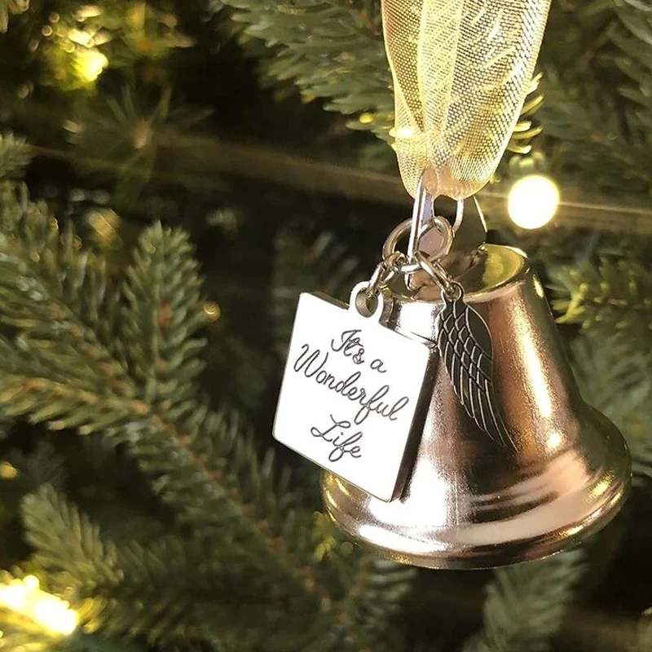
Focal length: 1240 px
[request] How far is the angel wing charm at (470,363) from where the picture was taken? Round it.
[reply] Approx. 0.16 m.
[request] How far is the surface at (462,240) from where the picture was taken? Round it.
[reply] Approx. 0.17 m.
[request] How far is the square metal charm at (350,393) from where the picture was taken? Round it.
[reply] Approx. 0.16 m.
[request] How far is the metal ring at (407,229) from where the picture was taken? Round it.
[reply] Approx. 0.17 m.
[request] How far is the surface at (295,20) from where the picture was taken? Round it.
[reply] Approx. 0.19 m.
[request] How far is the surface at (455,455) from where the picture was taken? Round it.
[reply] Approx. 0.16 m.
